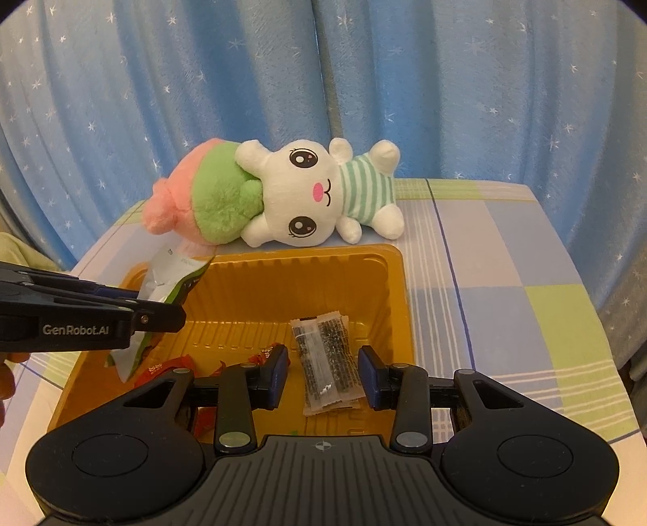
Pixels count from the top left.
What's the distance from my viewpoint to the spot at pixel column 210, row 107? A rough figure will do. 50 cm
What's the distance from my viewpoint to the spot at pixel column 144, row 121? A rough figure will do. 49 cm
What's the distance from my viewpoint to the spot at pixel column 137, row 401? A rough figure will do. 7 cm
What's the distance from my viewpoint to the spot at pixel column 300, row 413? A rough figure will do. 22 cm
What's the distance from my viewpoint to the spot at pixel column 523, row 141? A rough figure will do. 38 cm
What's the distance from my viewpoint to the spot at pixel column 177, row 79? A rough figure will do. 44 cm
